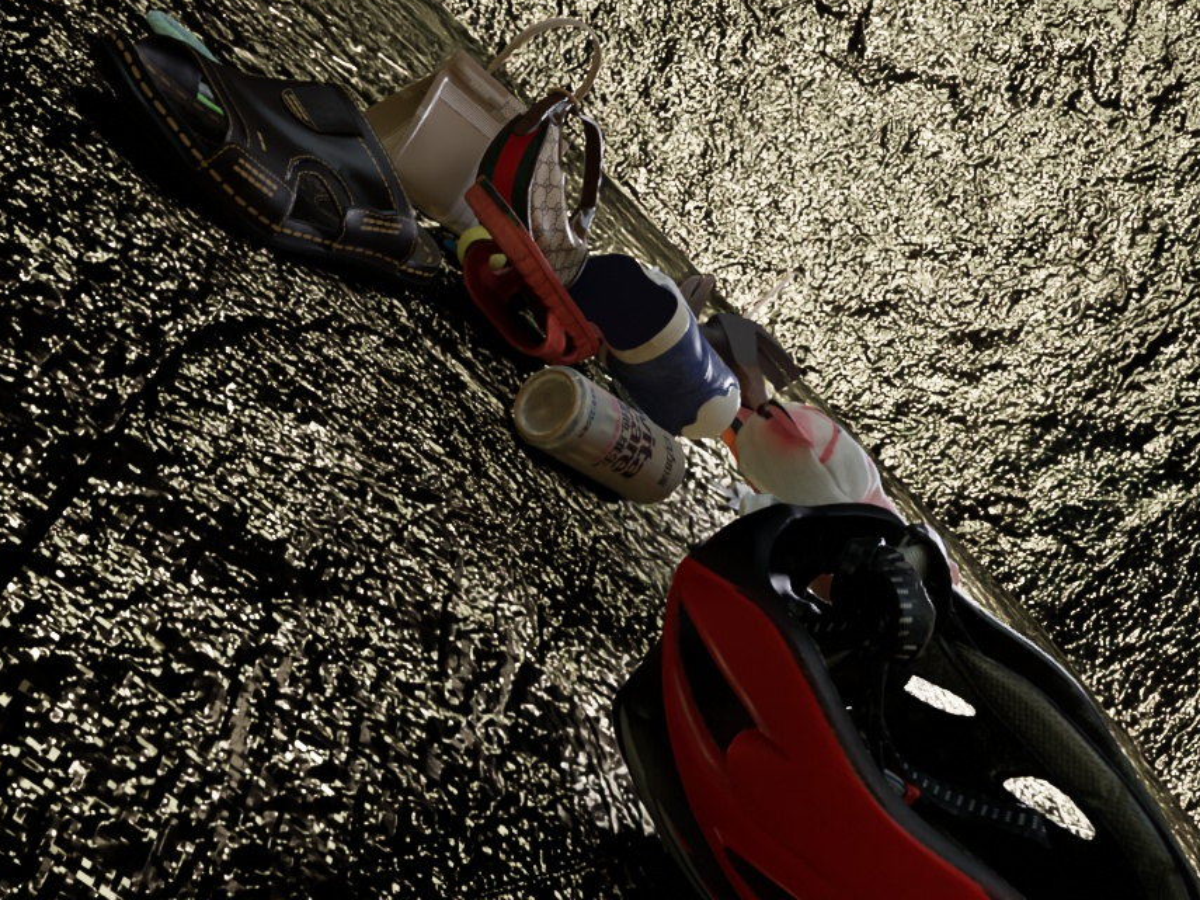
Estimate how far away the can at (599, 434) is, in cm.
83.3
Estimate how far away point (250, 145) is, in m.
0.673
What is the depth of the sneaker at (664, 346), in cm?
108.1
